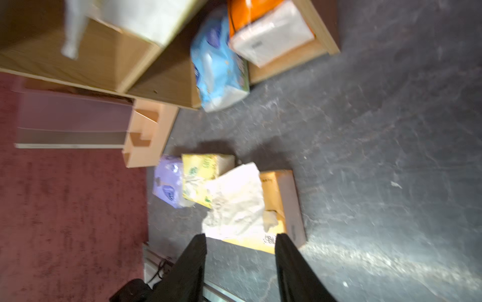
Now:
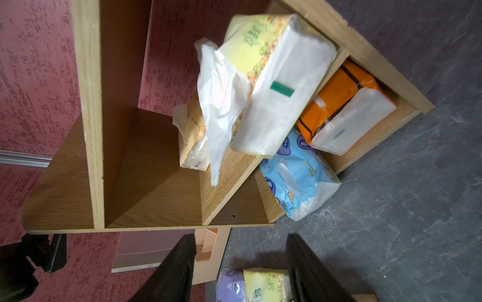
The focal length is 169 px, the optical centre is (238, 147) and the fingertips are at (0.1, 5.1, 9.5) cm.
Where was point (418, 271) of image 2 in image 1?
[332, 153]
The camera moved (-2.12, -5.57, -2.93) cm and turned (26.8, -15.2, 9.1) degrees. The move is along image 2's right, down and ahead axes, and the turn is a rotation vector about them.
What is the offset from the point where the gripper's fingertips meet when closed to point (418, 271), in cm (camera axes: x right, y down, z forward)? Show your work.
Same point in image 1: (332, 153)
Lens distortion: small, but non-square pixels can throw off triangulation
Depth by eye ≈ 18.7 cm
Right of the camera ≈ 20.0 cm
Down from the camera ≈ 12.8 cm
From the fingertips = (right, down, depth) - fingertips = (20.0, 12.8, 18.7) - (0.1, 5.1, 9.5) = (19.9, 7.7, 9.2) cm
Would the fingertips close on that exact spot? no
